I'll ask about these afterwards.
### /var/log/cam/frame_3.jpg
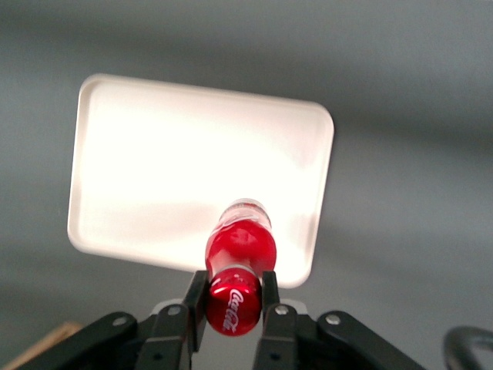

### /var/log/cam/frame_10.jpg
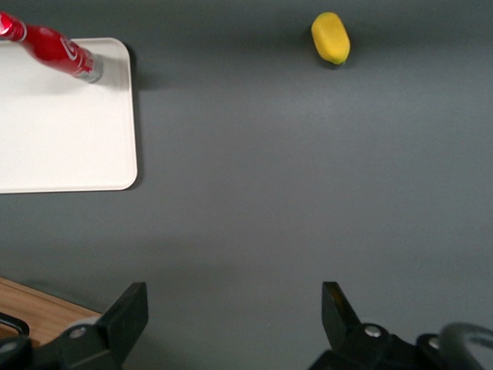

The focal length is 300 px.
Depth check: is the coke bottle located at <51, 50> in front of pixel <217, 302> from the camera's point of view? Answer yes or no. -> yes
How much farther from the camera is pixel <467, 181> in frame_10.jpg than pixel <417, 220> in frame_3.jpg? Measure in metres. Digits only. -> 0.12
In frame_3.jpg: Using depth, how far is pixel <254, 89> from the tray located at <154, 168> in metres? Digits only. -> 0.19
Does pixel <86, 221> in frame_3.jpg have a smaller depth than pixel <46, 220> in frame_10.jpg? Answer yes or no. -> yes
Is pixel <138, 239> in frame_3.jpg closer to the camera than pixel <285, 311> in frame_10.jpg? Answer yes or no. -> yes
